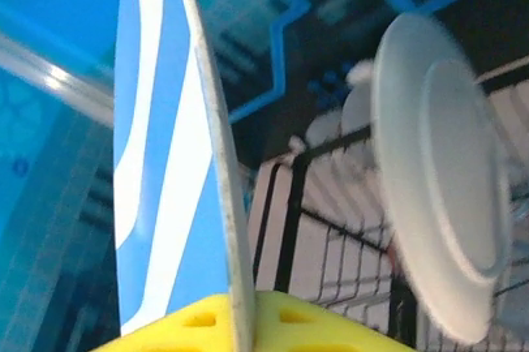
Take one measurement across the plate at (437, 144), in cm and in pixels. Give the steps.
True size ≈ 19.0 cm
Edges: (411, 13), (477, 342)
Size in the image = √((477 − 411)² + (342 − 13)²) = 336 px
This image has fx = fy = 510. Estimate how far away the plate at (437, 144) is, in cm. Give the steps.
Distance = focal length × true size / size in the image = 510 × 19.0 / 336 = 28.8 cm
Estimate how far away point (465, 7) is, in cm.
63.2
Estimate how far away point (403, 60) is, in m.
0.274
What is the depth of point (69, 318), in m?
0.823
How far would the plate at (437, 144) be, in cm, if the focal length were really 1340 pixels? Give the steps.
Distance = focal length × true size / size in the image = 1340 × 19.0 / 336 = 75.8 cm
